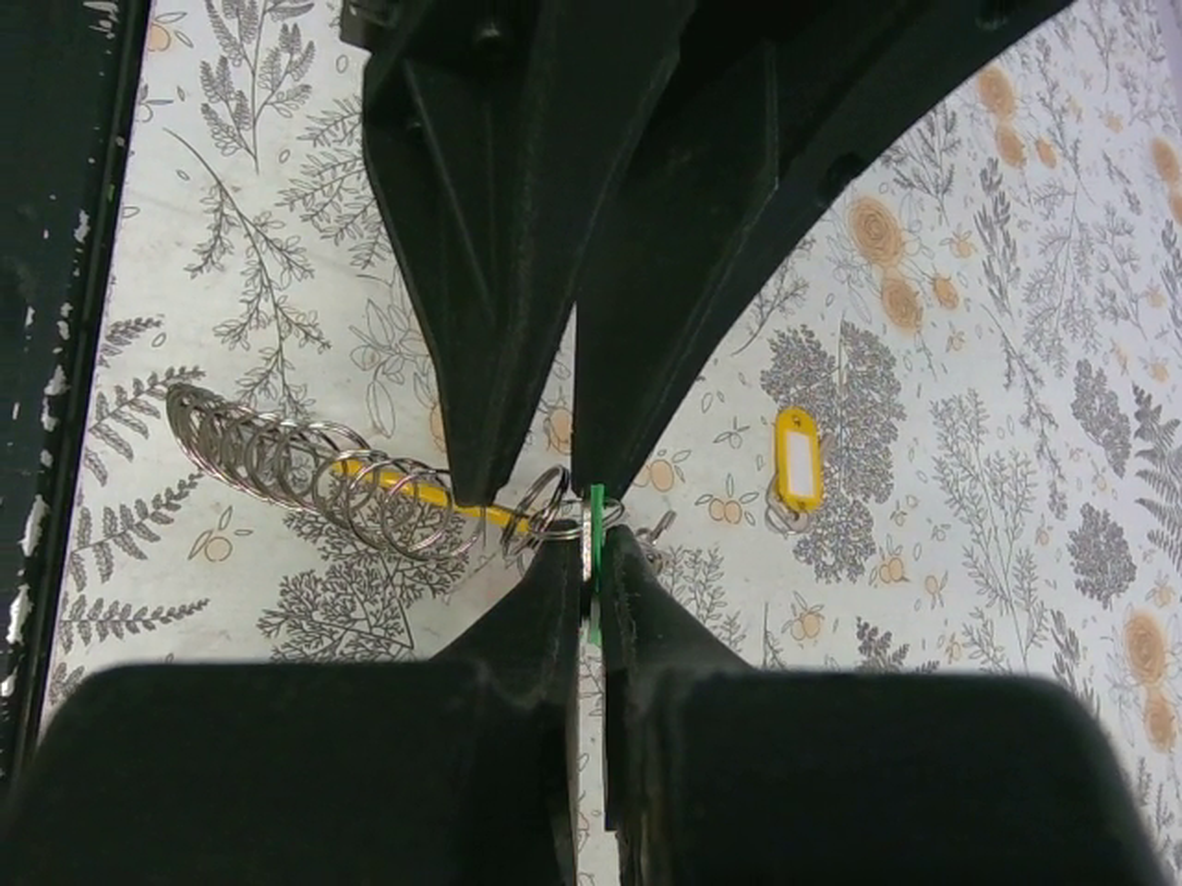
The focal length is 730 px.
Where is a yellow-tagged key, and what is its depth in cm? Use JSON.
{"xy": [800, 458], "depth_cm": 32.1}
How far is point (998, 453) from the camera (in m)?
0.390
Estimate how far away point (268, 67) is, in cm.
25.5
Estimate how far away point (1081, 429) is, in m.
0.428
